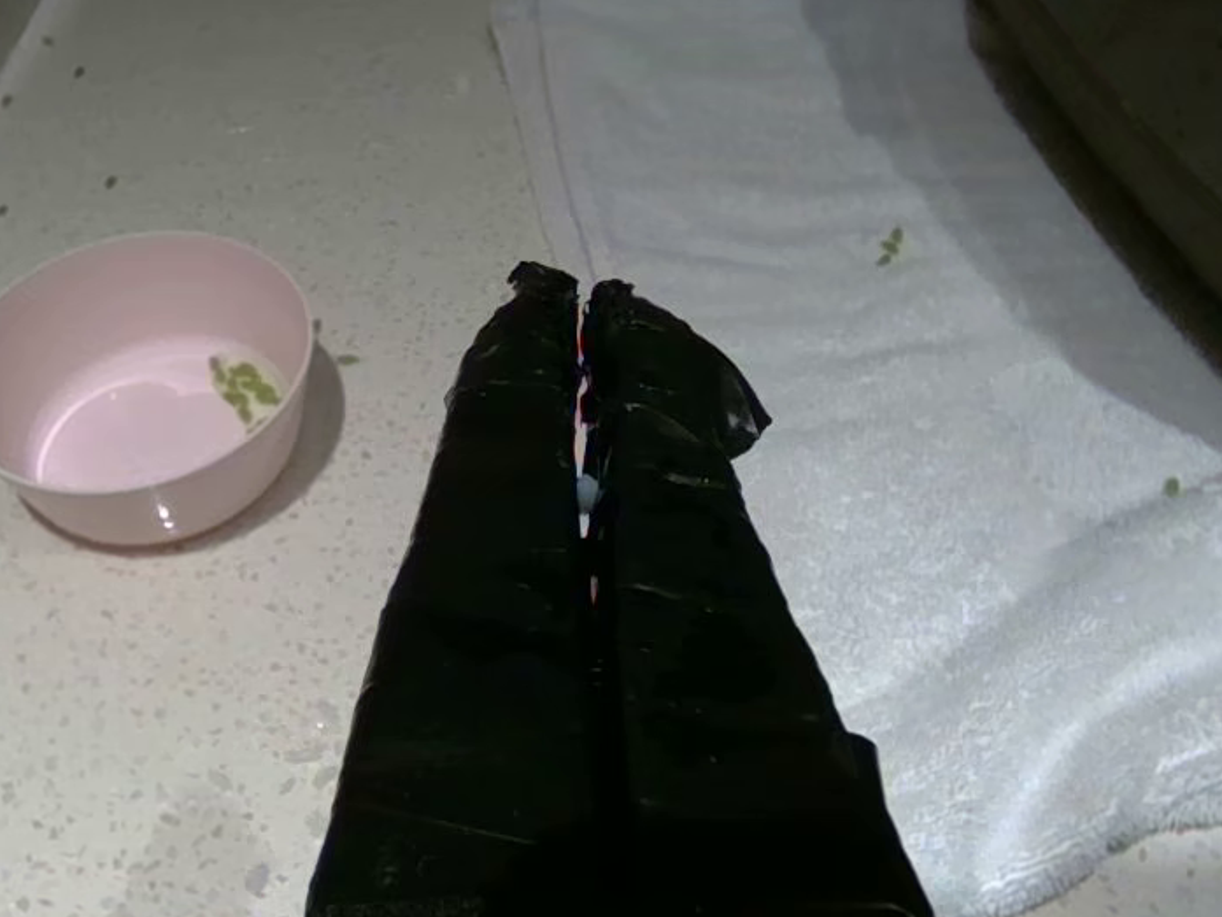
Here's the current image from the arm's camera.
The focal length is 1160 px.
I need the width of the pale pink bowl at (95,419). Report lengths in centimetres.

approximately 12 centimetres

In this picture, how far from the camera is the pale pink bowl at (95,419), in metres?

approximately 0.41 metres

